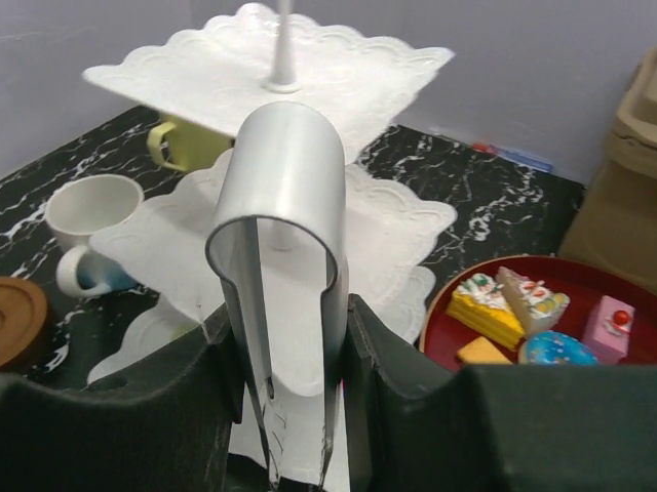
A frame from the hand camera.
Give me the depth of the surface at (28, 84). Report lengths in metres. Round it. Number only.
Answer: 0.60
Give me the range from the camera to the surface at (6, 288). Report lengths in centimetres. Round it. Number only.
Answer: 40
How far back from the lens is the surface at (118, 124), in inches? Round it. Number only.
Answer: 26
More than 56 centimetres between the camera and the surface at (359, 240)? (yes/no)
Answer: no
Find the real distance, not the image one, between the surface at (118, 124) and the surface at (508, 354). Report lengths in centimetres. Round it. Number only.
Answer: 62
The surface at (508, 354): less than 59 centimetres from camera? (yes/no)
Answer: yes
